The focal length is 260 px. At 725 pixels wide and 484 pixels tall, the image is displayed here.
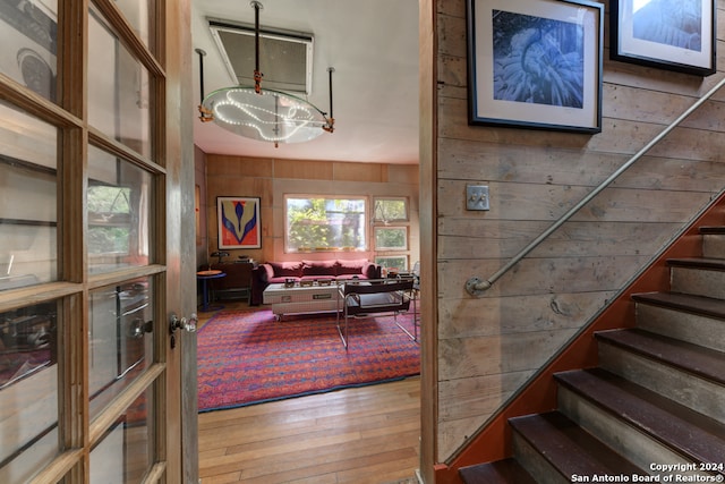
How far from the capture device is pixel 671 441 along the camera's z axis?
2.91 feet

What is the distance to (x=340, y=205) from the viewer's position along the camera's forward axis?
577cm

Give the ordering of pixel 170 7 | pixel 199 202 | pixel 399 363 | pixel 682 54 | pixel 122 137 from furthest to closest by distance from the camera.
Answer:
pixel 199 202 > pixel 399 363 > pixel 682 54 > pixel 170 7 > pixel 122 137

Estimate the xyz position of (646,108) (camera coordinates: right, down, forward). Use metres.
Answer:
(1.52, -0.71, 1.41)

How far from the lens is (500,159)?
49.4 inches

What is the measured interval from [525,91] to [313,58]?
187cm

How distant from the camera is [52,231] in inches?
19.7

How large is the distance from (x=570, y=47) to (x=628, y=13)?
0.44m

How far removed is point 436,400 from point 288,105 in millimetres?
2391

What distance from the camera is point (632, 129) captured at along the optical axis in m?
1.39

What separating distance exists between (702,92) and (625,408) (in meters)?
1.78

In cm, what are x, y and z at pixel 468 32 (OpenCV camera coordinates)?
(48, -95, 119)

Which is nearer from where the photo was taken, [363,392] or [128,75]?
[128,75]

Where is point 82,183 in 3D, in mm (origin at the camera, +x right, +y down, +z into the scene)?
(-564, -119, 529)

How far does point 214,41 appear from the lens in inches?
85.5

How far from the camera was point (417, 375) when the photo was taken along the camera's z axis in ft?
7.64

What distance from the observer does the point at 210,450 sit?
1.56 metres

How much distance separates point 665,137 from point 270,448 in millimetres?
2839

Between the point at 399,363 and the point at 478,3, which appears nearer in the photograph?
the point at 478,3

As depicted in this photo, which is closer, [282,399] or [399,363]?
[282,399]

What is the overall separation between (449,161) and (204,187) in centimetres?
512

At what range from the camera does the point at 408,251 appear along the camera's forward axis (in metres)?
6.15

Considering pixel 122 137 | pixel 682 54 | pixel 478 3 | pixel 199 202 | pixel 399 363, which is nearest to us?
pixel 122 137
